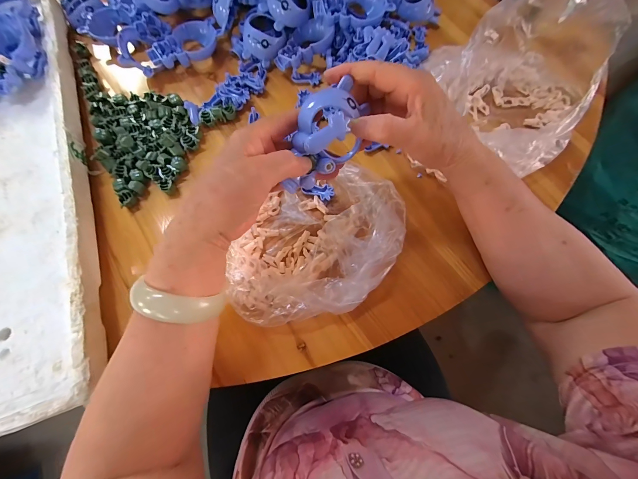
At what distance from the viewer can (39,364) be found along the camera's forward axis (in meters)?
0.253

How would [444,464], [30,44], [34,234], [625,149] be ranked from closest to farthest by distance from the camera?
[444,464] → [34,234] → [30,44] → [625,149]

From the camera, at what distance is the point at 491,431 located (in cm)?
21.8

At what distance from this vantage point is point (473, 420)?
229 millimetres

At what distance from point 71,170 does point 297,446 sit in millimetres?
368

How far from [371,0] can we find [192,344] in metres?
0.468

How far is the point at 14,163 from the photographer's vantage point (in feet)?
1.054

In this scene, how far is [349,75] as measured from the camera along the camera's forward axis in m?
0.225

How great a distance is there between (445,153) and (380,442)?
24.9 centimetres

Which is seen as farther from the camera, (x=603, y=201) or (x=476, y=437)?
(x=603, y=201)

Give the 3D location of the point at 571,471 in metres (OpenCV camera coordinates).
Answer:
(0.160, 0.146, 0.172)

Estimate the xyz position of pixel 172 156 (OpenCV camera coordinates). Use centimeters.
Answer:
(-17.9, -10.1, 33.4)

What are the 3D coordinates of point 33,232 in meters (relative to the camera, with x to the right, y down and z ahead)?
(-0.312, -0.008, 0.297)

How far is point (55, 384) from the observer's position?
24.7 cm

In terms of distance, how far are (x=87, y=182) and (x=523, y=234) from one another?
471 millimetres

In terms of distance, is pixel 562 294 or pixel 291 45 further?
pixel 291 45

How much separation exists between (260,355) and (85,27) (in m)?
0.514

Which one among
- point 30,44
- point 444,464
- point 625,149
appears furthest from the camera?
point 625,149

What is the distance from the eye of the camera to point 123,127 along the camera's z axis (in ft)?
1.145

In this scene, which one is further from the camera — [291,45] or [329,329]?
[291,45]

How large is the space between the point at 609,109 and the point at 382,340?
2.348ft

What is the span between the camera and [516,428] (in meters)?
0.230

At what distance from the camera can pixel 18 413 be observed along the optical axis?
230 mm
